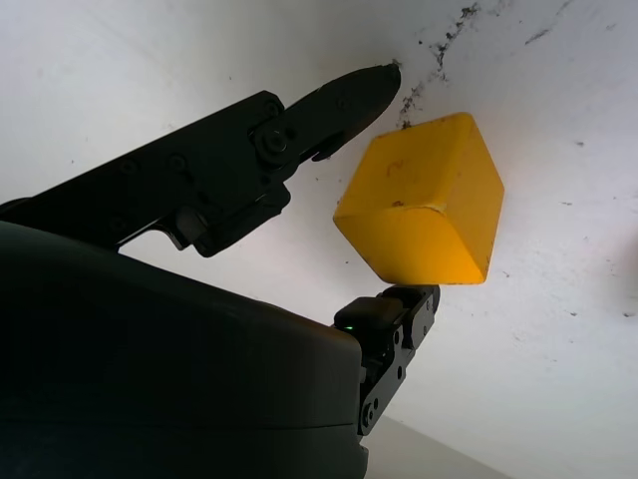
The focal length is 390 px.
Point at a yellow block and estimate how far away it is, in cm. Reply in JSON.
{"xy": [424, 200], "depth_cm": 12.8}
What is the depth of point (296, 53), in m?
0.159
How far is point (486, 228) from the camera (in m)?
0.151
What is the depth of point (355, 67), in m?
0.154
